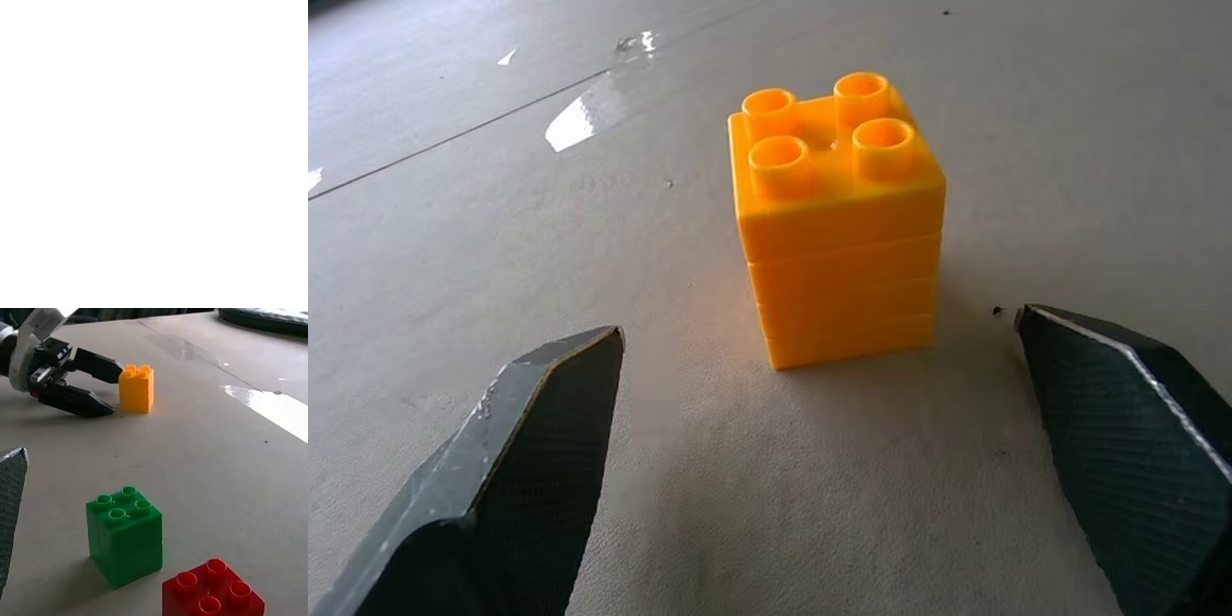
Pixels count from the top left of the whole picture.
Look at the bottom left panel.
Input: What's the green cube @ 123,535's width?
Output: Somewhere near 4.1 cm.
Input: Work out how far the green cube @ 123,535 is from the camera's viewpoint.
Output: About 21.5 cm.
